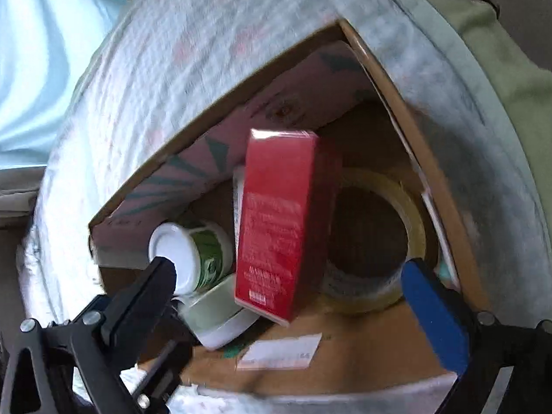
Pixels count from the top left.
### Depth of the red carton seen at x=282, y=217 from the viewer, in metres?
0.133

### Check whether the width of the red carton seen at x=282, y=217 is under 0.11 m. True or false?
True

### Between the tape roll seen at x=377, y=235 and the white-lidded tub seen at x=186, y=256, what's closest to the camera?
tape roll

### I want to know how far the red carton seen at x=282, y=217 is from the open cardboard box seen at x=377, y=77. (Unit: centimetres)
8.0

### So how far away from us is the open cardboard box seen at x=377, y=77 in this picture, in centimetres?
9.4

